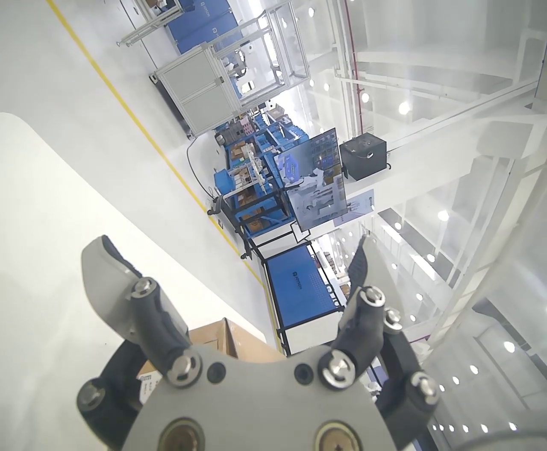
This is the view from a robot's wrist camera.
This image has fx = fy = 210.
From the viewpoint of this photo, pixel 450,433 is 15 feet away.
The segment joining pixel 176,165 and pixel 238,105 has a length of 5 feet.
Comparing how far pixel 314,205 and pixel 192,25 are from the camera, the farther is pixel 192,25.
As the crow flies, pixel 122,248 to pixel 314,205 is 10 feet.
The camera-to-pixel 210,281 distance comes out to 6 feet.
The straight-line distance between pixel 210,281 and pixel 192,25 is 22 feet.
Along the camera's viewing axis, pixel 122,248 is 1 foot out.
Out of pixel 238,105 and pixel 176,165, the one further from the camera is pixel 238,105.
